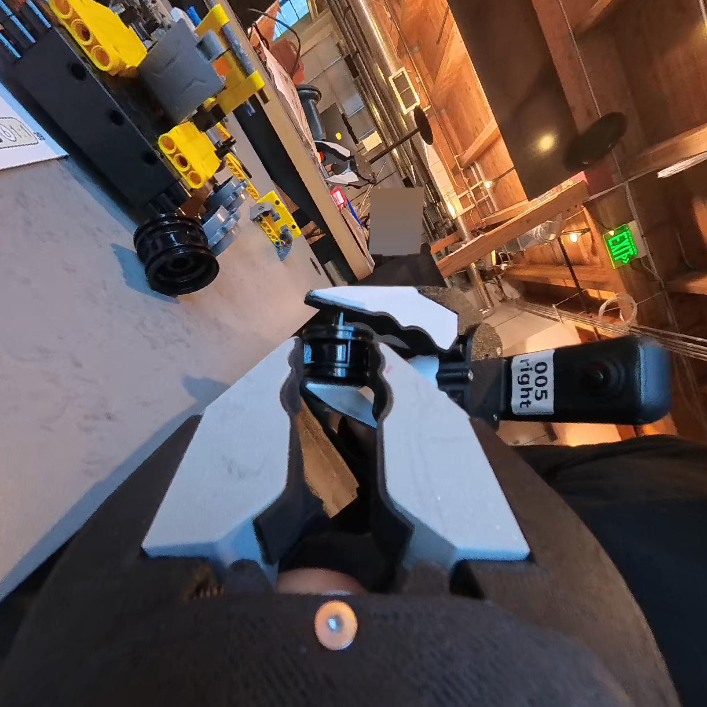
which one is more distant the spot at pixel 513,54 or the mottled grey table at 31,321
My answer is the spot at pixel 513,54.
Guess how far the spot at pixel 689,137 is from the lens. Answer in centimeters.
Estimated at 284.9 cm.
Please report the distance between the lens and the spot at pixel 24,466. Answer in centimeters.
About 7.5 cm.
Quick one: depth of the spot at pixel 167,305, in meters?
It's 0.160 m away.
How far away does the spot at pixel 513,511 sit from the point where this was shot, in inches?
Around 2.7 in.
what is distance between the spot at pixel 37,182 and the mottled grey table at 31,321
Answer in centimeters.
Looks like 6.4 cm.
